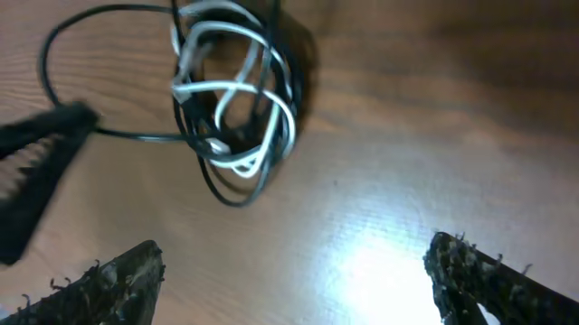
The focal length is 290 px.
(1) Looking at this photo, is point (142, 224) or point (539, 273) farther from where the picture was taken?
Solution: point (142, 224)
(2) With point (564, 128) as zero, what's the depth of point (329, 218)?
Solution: 6.6 centimeters
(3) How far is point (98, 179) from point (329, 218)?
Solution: 29.6 centimeters
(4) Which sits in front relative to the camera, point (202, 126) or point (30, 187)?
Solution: point (30, 187)
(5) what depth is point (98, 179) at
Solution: 34.6 centimeters
